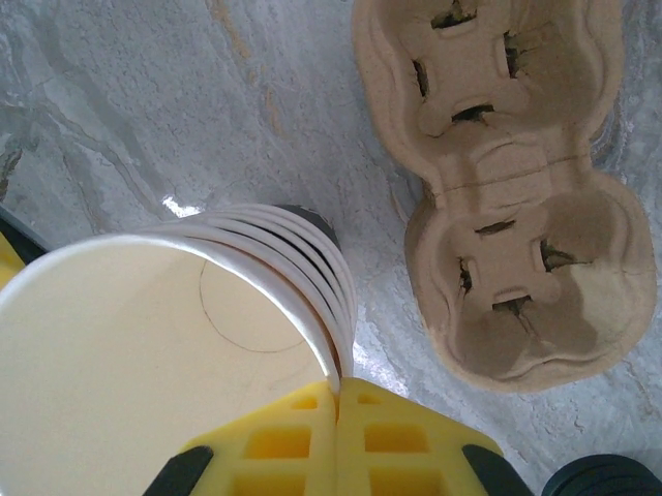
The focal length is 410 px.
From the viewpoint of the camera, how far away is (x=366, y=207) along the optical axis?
0.269m

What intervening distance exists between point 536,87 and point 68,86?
283mm

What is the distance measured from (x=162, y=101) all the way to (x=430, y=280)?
205mm

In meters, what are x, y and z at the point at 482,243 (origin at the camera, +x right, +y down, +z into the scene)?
(0.084, -0.003, 0.227)

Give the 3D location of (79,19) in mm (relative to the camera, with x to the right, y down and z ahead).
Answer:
(-160, -145, 252)

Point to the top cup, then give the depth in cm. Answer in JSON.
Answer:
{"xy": [156, 362], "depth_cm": 13.9}

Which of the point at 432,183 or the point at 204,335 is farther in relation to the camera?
the point at 432,183

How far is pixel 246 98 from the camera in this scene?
25.7cm

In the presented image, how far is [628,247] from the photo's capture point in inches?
7.29

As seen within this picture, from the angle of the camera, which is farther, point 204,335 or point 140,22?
point 140,22

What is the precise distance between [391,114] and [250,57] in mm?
124

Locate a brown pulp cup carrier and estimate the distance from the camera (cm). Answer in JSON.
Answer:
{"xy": [507, 207], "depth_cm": 18.4}

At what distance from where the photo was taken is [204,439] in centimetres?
6.7

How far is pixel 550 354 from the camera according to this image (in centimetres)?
19.9

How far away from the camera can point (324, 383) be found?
0.087 metres

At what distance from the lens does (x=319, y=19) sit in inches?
9.60

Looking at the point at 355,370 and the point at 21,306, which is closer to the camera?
the point at 21,306

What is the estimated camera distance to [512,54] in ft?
0.670

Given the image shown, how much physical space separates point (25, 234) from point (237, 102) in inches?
7.23
